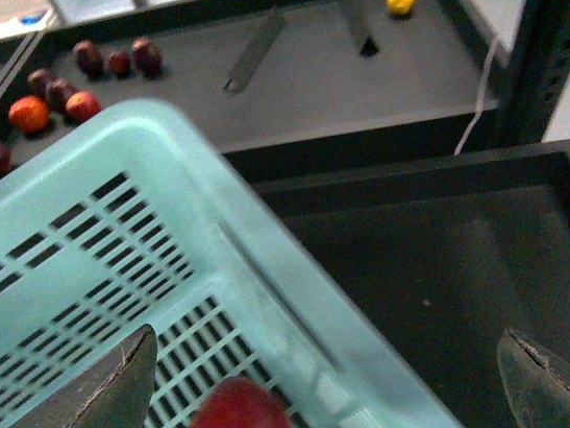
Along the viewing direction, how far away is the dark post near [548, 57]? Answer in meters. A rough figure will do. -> ~0.54 meters
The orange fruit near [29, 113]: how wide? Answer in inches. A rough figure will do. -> ~4 inches
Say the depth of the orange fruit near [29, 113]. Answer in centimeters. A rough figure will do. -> ~100 centimeters
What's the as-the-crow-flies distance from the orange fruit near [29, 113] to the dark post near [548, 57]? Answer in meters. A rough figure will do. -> ~1.09 meters
